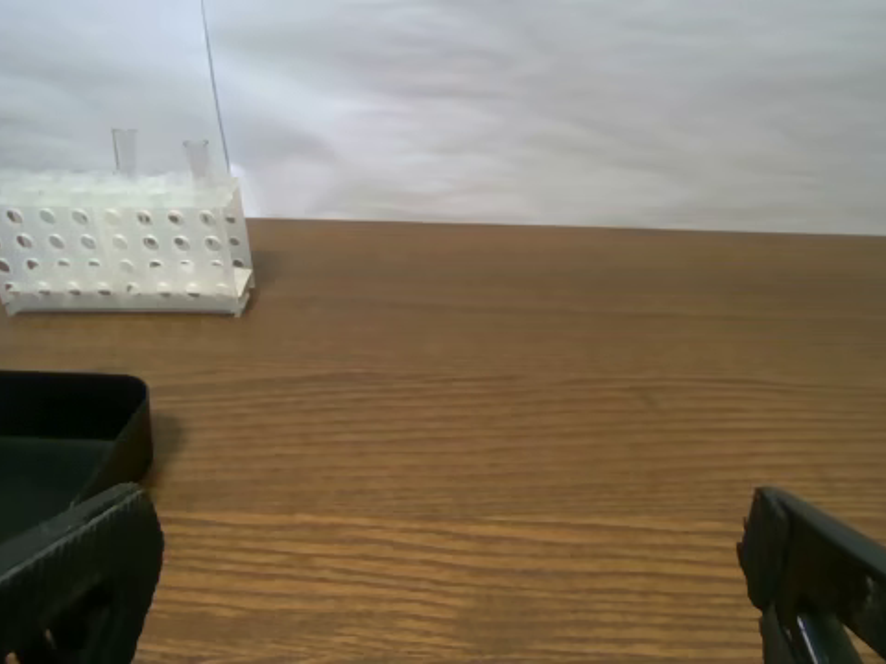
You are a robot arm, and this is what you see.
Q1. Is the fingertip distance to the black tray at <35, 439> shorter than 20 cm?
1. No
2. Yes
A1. 1.

